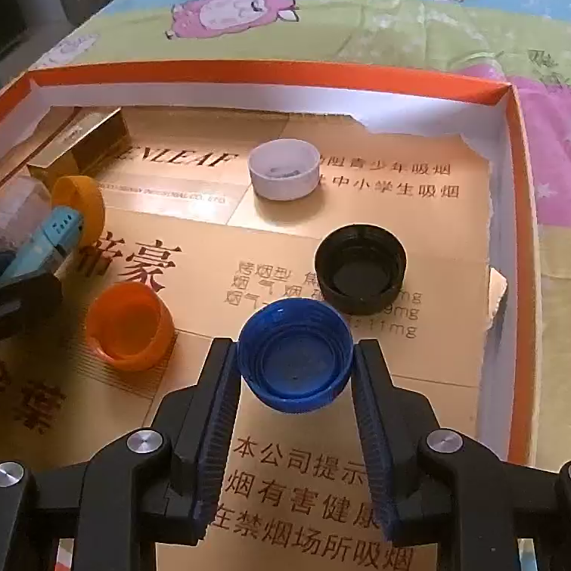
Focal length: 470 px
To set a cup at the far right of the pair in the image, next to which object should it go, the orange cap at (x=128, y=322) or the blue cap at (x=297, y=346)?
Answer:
the blue cap
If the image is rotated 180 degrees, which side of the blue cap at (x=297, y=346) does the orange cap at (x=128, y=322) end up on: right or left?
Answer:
right
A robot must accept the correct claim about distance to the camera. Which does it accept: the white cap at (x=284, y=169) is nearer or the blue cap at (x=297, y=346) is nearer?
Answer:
the blue cap is nearer
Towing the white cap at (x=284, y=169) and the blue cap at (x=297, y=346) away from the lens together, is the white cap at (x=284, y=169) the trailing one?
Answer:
no
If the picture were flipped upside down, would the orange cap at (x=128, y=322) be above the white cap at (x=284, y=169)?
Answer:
yes
